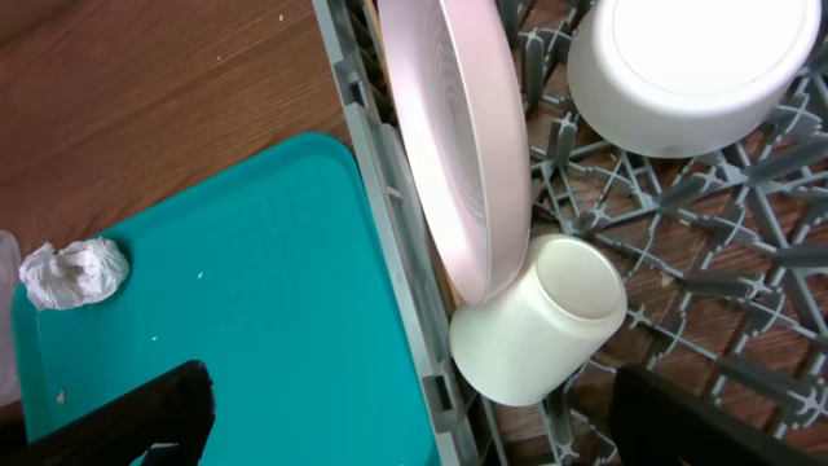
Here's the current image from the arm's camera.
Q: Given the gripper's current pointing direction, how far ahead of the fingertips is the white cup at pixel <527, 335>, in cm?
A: The white cup at pixel <527, 335>: 8.6 cm.
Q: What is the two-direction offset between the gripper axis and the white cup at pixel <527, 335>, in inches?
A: Aligning the claw with the white cup at pixel <527, 335> in the end effector's frame takes 2.1 in right and 2.1 in down.
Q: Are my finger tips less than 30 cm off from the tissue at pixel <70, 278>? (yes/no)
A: no
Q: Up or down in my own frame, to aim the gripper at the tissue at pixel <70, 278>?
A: In gripper coordinates, pointing straight at the tissue at pixel <70, 278> requires the gripper to move down.
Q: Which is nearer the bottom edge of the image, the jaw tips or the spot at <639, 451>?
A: The spot at <639, 451> is closer to the bottom edge than the jaw tips.
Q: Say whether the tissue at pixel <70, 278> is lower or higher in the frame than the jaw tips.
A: The tissue at pixel <70, 278> is higher in the frame.
